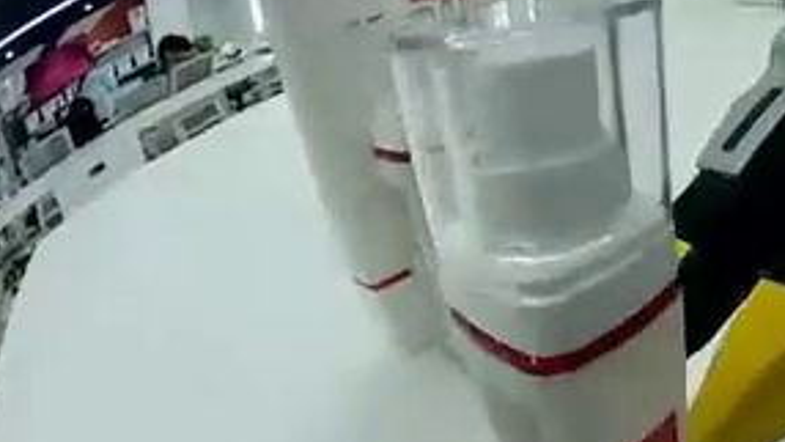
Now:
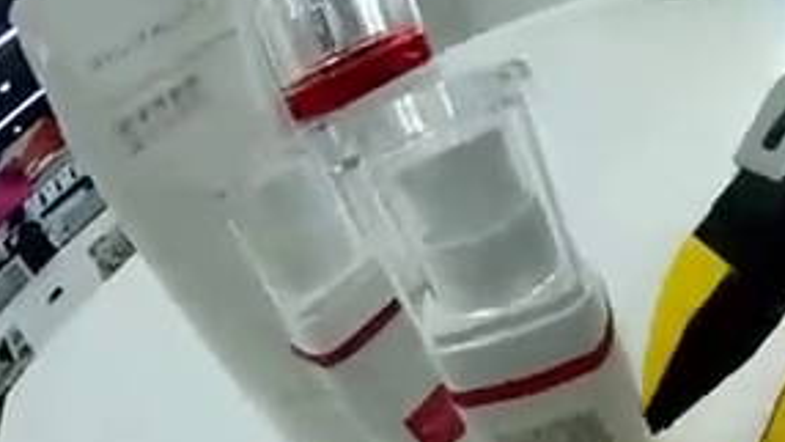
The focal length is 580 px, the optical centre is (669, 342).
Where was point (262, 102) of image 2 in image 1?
out of view
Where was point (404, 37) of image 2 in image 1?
out of view
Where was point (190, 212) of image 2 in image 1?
[328, 40]
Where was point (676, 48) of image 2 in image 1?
[739, 45]
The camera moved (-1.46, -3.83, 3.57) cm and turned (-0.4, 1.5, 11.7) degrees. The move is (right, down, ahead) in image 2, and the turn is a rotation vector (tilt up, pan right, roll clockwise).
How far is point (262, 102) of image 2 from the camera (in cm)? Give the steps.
In image 1: out of view, so can't triangulate
Estimated depth ~ 10.4 cm
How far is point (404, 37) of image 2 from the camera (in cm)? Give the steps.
In image 1: out of view, so can't triangulate
Estimated depth ~ 12.5 cm
